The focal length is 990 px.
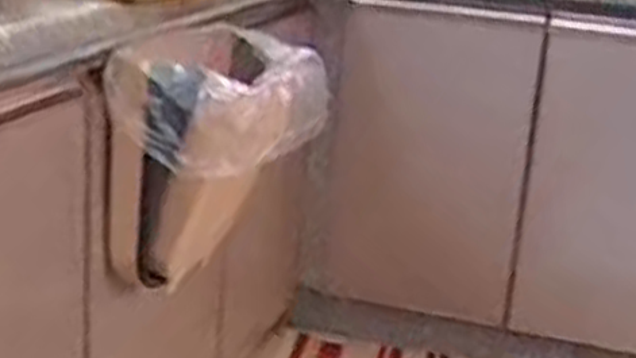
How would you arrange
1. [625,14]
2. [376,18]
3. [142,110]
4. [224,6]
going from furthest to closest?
[376,18] → [625,14] → [224,6] → [142,110]

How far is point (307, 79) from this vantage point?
4.238ft

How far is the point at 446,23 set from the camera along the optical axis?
2.088 meters

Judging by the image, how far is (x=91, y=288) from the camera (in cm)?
124.0

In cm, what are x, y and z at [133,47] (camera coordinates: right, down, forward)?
(-21.3, -15.1, 114.4)

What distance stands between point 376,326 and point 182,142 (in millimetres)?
1303

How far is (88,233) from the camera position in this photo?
120.0 centimetres

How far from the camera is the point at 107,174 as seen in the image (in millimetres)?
1149

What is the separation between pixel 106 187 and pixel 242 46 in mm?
302

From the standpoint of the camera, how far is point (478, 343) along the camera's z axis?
2.178 metres

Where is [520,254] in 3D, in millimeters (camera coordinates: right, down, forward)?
(525, 196, 2552)

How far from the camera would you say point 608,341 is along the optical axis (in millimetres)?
2615

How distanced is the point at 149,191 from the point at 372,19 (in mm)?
1107

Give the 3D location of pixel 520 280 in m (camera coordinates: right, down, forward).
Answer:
(0.539, 0.270, 2.620)

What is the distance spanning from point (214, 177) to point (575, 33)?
1.096 metres

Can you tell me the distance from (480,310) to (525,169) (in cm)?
58.1

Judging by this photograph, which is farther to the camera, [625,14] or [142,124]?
[625,14]

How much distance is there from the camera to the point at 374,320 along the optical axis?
2.284 metres

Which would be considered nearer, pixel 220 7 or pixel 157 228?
pixel 157 228

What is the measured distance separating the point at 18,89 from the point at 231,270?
0.681 metres

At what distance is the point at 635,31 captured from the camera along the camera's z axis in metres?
1.908

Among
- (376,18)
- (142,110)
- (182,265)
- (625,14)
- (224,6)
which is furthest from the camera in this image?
(376,18)

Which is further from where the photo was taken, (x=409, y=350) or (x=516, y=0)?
(x=409, y=350)
